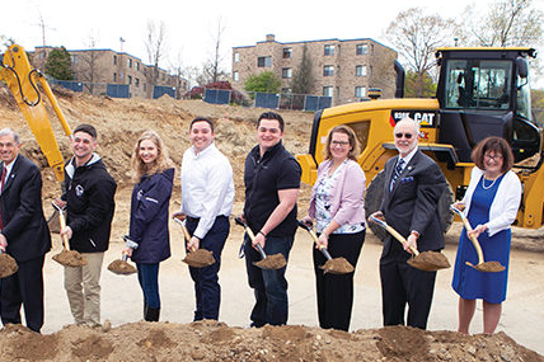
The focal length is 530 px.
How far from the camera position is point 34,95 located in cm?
827

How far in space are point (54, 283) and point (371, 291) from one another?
382 centimetres

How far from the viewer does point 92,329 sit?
3.83 m

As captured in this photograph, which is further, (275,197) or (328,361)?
(275,197)

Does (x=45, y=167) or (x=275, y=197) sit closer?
(x=275, y=197)

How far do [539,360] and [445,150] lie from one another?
528 centimetres

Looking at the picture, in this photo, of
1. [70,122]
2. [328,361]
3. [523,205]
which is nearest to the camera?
[328,361]

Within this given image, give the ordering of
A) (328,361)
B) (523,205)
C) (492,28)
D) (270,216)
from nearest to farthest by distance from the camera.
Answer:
(328,361) → (270,216) → (523,205) → (492,28)

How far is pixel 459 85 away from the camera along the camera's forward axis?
862cm

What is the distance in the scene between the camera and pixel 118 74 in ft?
178

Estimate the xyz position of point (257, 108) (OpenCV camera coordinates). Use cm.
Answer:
(-73, -361, 2675)

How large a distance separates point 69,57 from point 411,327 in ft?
120

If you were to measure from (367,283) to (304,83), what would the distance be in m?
42.7

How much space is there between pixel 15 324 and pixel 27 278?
39 cm

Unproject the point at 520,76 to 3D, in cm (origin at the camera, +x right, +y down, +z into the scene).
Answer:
(363, -152, 787)

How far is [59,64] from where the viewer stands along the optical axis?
115ft

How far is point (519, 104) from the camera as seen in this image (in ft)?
27.6

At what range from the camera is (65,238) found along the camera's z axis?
414cm

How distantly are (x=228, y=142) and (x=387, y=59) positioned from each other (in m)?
31.0

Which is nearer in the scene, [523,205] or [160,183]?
[160,183]

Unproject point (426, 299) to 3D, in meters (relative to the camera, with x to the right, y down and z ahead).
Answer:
(1.13, 0.86, 3.88)

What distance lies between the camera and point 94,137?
14.2 ft

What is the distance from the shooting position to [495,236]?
13.5 ft
